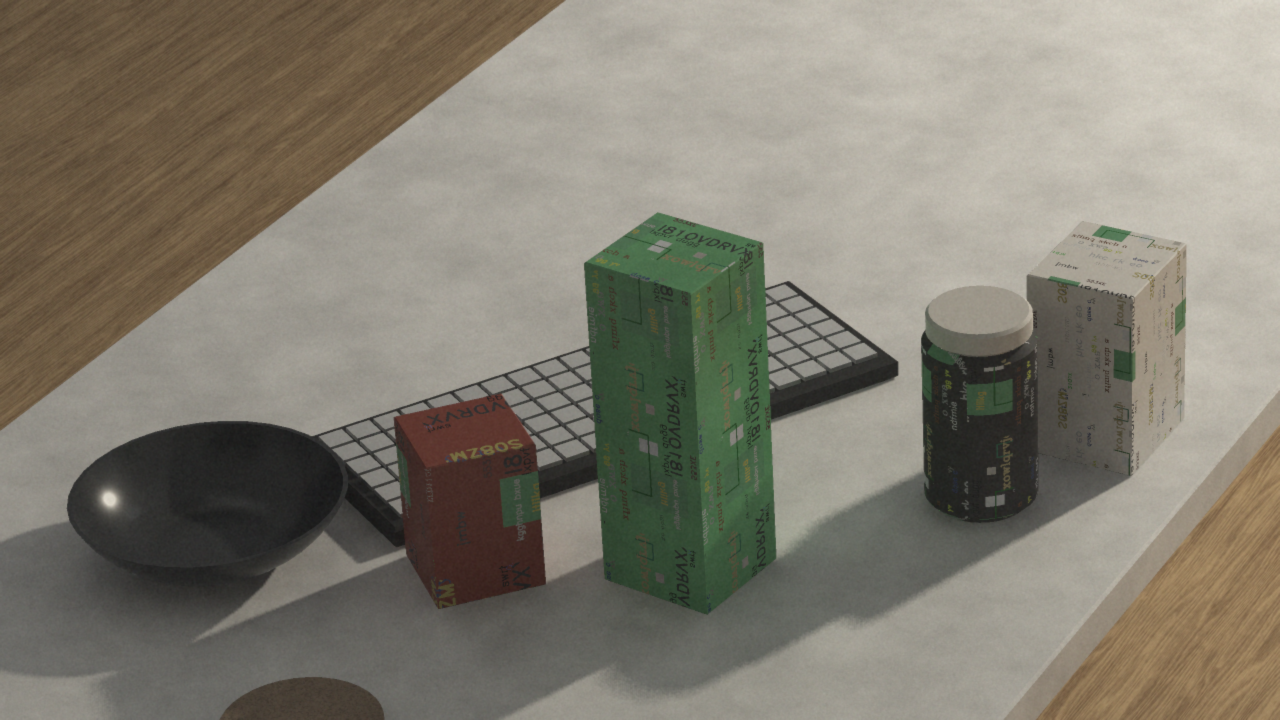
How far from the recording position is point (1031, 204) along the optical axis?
2860 mm

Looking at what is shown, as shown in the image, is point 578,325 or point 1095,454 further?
point 578,325

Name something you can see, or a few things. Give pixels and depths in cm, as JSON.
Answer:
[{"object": "bowl", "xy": [208, 501], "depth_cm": 256.5}]

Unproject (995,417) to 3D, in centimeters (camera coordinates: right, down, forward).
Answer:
(20.8, 3.4, 246.6)

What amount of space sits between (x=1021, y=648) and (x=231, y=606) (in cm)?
46.4

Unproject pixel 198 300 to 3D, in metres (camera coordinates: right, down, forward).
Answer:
(-0.294, -0.040, 2.802)

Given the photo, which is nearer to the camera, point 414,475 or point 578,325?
point 414,475

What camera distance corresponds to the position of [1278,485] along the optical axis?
12.205ft

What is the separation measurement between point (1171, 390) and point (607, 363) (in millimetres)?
387

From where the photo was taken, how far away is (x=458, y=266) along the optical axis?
9.267 feet

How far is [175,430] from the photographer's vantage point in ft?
8.448

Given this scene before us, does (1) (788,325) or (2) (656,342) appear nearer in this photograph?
(2) (656,342)

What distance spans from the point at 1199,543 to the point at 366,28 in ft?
4.545

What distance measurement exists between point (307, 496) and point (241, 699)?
20.1 centimetres

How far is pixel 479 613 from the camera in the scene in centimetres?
245.0

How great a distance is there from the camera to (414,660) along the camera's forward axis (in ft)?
7.906

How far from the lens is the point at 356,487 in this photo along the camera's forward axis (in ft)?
8.377

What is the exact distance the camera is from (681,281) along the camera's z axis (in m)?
2.344
